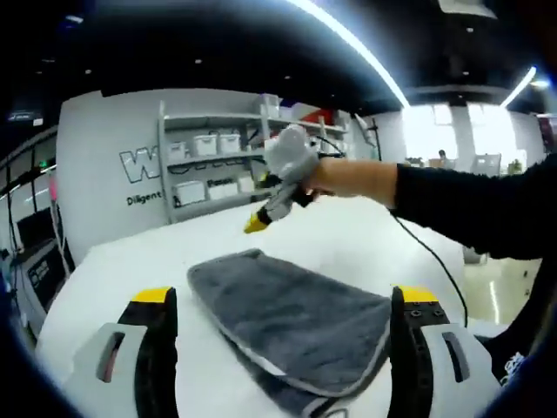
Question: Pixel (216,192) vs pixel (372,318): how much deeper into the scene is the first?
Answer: 97.9 in

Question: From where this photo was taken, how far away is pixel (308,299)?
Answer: 9.8 in

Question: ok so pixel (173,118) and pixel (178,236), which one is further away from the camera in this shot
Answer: pixel (173,118)

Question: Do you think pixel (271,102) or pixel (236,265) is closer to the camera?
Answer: pixel (236,265)

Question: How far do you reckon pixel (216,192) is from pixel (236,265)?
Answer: 98.4 in

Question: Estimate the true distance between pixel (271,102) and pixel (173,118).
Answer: 68.0 in

